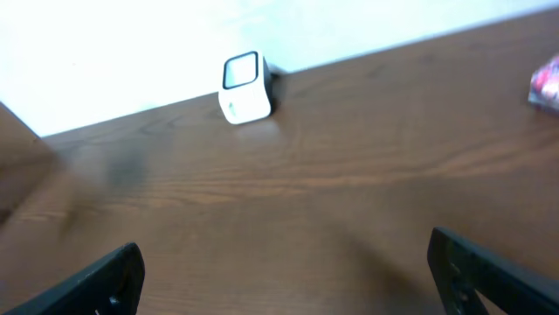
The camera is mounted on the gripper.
To face the red-and-purple packet head-on, the hand should translate 275 millimeters to the right and 18 millimeters up.
